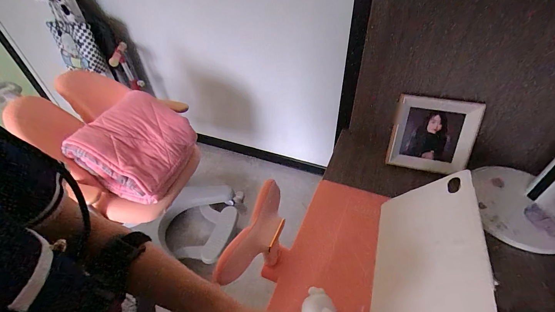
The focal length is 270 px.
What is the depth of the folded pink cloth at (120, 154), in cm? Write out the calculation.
Endpoints: (79, 129), (164, 197)
True span: about 38.6 cm
Span in pixels = sqrt((164 - 79)^2 + (197 - 129)^2) = 109 px
Depth = focal length * true span / span in pixels = 270 * 38.6 / 109 = 95.6 cm
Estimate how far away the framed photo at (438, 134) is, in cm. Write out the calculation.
Endpoints: (393, 120), (477, 135)
True span: about 21.5 cm
Span in pixels = sqrt((477 - 393)^2 + (135 - 120)^2) = 85 px
Depth = focal length * true span / span in pixels = 270 * 21.5 / 85 = 68.3 cm
